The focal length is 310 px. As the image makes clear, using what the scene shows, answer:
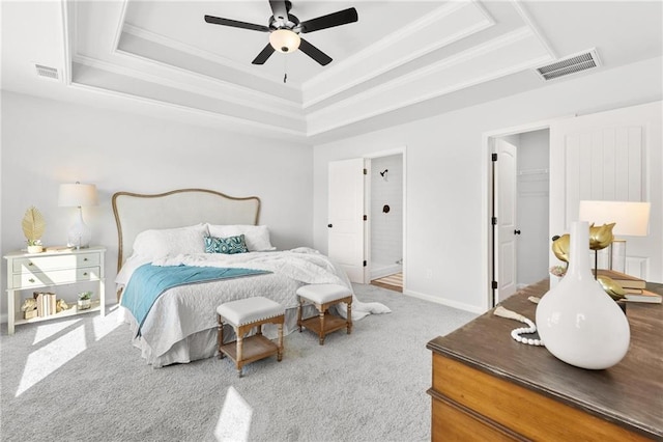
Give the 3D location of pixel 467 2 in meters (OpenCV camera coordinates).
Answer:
(1.11, -1.77, 2.51)

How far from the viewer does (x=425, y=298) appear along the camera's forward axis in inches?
164

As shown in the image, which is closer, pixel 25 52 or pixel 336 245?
pixel 25 52

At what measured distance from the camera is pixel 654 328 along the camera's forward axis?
1026mm

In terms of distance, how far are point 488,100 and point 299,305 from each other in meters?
3.07

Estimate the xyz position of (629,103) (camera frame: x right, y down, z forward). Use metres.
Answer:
(2.58, -1.02, 2.67)

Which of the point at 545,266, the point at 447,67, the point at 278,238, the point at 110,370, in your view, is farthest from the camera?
the point at 278,238

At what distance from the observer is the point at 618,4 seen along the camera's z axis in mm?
1902

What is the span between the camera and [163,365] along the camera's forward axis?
2344 mm

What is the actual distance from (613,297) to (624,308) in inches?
2.1

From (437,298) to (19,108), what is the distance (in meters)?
5.28

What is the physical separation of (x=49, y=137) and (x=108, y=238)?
50.1 inches

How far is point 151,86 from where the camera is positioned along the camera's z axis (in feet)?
11.7

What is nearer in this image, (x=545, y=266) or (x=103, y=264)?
(x=103, y=264)

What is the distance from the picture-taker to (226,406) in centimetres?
190

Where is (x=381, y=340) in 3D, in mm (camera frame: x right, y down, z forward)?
(462, 1101, 2840)

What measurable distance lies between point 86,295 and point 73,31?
262 cm

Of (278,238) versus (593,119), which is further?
(278,238)

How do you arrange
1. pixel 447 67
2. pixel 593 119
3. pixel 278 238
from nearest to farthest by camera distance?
1. pixel 593 119
2. pixel 447 67
3. pixel 278 238

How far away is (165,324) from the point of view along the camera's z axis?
236 centimetres

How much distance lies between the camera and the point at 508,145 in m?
3.88

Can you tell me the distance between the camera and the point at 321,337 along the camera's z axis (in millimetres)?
2738

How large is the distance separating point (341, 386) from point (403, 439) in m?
0.57
